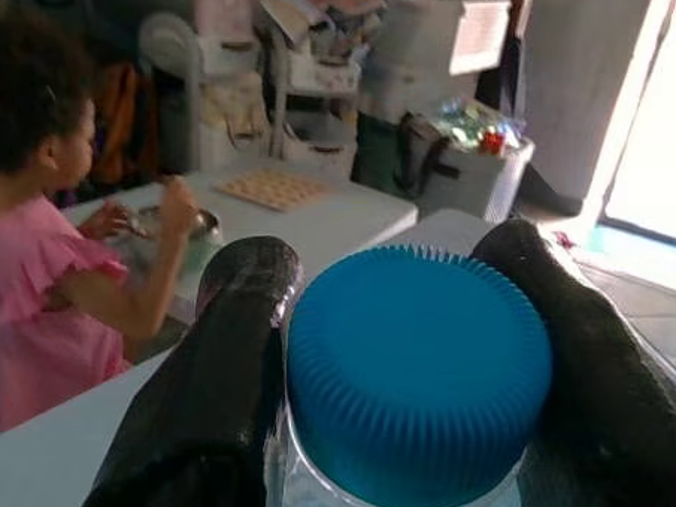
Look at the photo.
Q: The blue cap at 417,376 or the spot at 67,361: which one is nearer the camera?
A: The blue cap at 417,376 is closer to the camera.
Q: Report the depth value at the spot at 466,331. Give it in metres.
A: Approximately 0.069m.
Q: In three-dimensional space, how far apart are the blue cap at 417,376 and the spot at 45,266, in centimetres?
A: I get 81.2cm.
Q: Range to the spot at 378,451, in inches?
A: The spot at 378,451 sits about 2.5in away.
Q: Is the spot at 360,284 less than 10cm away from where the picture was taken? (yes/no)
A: Yes
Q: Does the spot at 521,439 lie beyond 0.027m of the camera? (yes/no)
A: Yes
